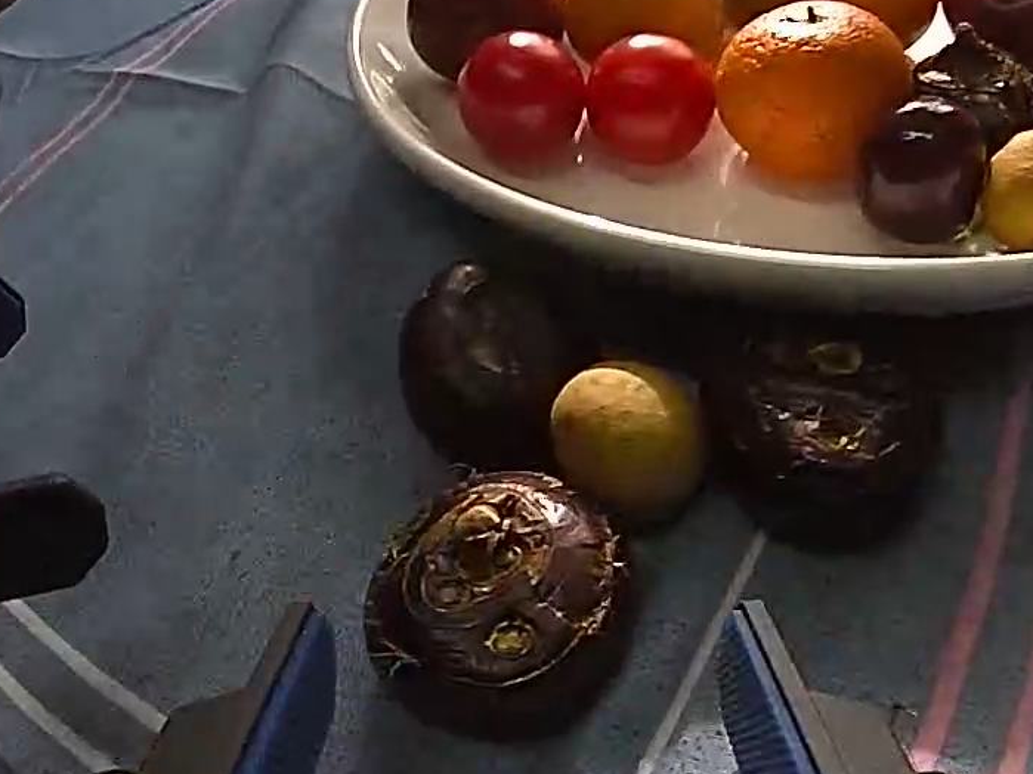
Query: If the robot exchanged the positions of the orange near (807, 77) and the red fruit near (652, 90), would the orange near (807, 77) appear on the right or left of the red fruit near (652, 90)?
Result: left
Query: A cursor meant for the orange near (807, 77) was placed on the red fruit near (652, 90) by mistake. Which direction, as seen in this photo, corrects it: right or left?
Result: right
